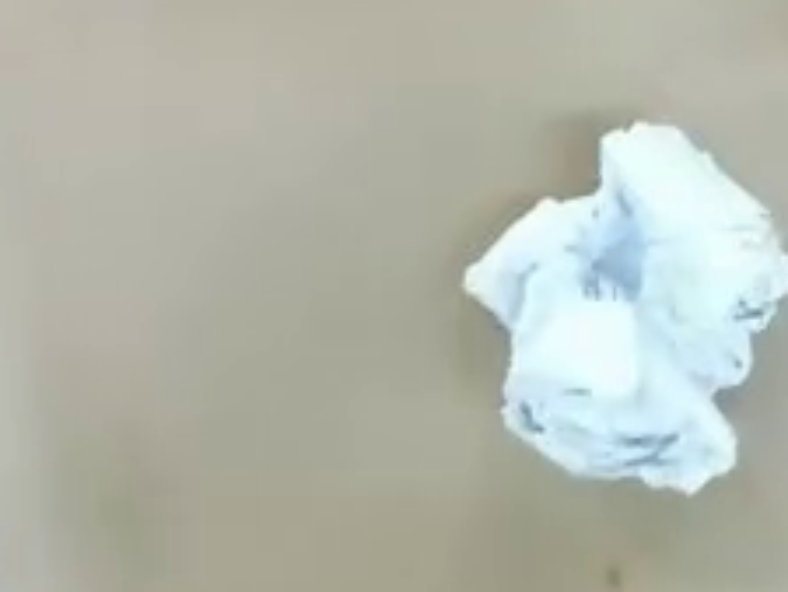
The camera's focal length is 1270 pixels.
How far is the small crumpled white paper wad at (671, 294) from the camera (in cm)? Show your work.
True size ≈ 5.4 cm
Endpoints: (523, 443), (761, 205)
Size in the image = √((761 − 523)² + (443 − 205)²) = 337 px
Depth = focal length × true size ÷ size in the image = 1270 × 5.4 ÷ 337 = 20.4 cm
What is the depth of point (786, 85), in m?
0.213
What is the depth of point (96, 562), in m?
0.245
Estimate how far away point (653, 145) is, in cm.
19.1
